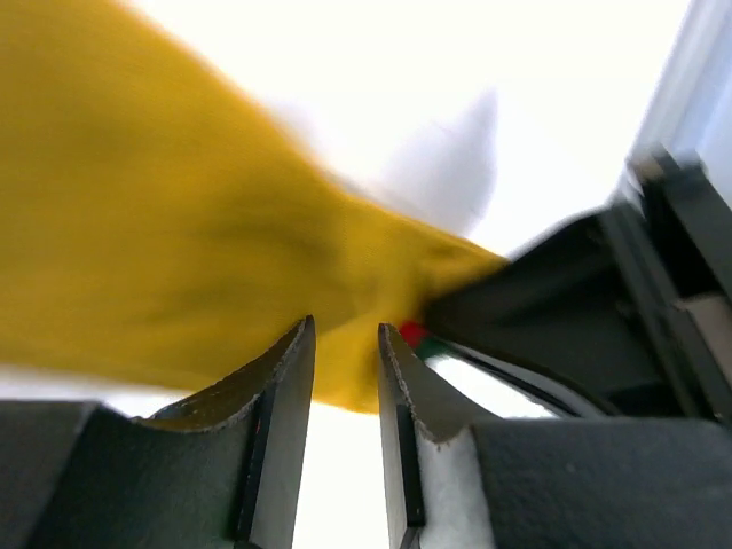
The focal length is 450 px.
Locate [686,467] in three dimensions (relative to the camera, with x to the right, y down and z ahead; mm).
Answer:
(23, 14, 32)

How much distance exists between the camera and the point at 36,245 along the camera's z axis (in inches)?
4.01

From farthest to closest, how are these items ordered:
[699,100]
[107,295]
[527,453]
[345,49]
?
1. [699,100]
2. [345,49]
3. [107,295]
4. [527,453]

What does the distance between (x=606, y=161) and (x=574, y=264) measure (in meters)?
0.160

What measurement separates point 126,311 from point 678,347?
13.7cm

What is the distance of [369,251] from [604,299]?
0.249ft

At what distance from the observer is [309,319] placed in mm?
148

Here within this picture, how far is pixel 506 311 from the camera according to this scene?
153 millimetres

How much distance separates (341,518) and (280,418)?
17.1 cm

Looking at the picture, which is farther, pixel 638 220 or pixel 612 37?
pixel 612 37

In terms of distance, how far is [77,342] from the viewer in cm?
11.4

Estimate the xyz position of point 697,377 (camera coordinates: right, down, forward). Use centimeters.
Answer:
(7.1, 2.2, 9.5)

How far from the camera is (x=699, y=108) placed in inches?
12.73

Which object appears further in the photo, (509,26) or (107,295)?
(509,26)

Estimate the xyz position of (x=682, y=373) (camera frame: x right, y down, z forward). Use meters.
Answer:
(0.071, 0.022, 0.099)

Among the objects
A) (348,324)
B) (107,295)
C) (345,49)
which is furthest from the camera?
(348,324)

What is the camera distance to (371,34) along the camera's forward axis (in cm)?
13.9

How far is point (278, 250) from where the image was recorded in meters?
0.141

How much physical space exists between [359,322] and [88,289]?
3.47 inches

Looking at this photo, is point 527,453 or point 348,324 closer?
point 527,453

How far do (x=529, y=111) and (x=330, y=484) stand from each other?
195 millimetres

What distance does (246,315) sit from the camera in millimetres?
142

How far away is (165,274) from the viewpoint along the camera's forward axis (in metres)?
0.121
